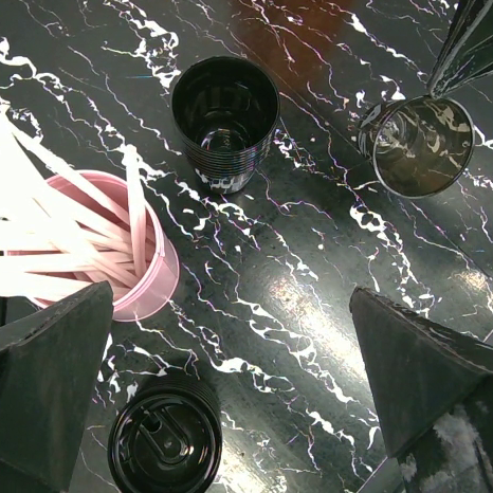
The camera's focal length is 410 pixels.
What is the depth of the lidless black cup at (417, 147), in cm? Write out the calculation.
Real span ≈ 8.1 cm
Opposite edges: (410, 99), (425, 195)
Apparent span = sqrt((425 - 410)^2 + (195 - 99)^2) = 97 px
Distance = focal length * real span / apparent span = 410 * 8.1 / 97 = 34.2 cm
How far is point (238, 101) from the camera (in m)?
0.381
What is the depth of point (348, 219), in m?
0.462
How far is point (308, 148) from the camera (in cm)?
47.6
